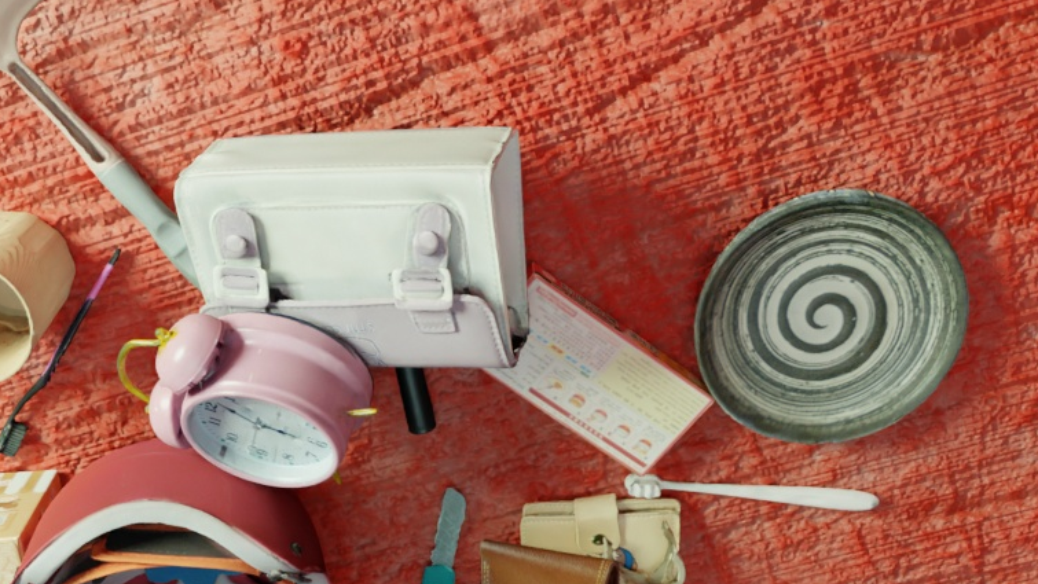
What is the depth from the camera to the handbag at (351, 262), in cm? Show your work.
Edges: (177, 220), (524, 220)
Real span across the view ≈ 21.4 cm
Apparent span = 524 − 177 = 347 px
Focal length ≈ 1260 px
Depth = focal length × real span / apparent span = 1260 × 21.4 / 347 = 77.7 cm
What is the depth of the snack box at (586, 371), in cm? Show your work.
Edges: (529, 278), (713, 405)
Real span across the view ≈ 15.2 cm
Apparent span = √((713 − 529)² + (405 − 278)²) = 224 px
Depth = focal length × real span / apparent span = 1260 × 15.2 / 224 = 85.5 cm
